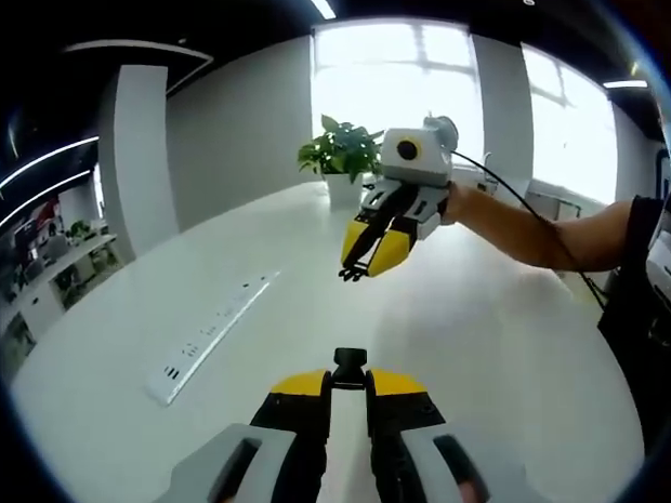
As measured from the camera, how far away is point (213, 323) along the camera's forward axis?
0.924ft

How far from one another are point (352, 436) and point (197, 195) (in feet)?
10.750

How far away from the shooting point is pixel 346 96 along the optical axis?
2.060 m

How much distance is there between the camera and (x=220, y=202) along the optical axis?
2.681 metres

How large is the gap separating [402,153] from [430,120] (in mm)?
63

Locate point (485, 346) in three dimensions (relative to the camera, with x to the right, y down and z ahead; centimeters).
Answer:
(17.3, 10.8, 20.8)

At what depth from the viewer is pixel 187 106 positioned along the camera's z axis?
2221 mm

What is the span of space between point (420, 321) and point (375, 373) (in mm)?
194

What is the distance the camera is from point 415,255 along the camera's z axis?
442mm

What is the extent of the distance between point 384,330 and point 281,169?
2.443m

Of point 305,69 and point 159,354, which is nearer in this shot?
point 159,354

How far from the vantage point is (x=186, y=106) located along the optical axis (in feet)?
7.294

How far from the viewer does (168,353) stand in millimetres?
223

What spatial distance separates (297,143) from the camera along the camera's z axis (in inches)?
88.56

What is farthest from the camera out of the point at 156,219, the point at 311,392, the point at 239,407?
the point at 156,219

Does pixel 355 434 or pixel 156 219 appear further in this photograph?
pixel 156 219

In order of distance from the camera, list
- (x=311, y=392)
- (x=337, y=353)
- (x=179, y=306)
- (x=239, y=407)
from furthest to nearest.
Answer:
(x=179, y=306), (x=239, y=407), (x=337, y=353), (x=311, y=392)

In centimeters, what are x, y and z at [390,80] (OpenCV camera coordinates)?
(54.6, -180.2, 187.2)

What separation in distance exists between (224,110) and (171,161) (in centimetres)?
102.3

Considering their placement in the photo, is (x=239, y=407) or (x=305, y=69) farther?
(x=305, y=69)

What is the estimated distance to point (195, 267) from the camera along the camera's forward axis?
461mm

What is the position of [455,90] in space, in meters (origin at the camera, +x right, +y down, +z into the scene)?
(1.219, -1.718, 1.727)

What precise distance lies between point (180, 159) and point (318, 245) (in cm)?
309.3
